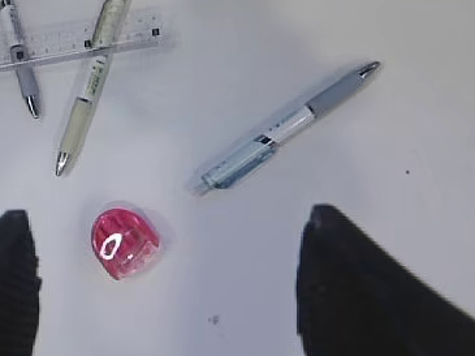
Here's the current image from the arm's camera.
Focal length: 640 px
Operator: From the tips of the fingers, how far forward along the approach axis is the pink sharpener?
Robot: 22.8 cm
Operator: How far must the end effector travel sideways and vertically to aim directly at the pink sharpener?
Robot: 1.7 cm left, 18.2 cm down
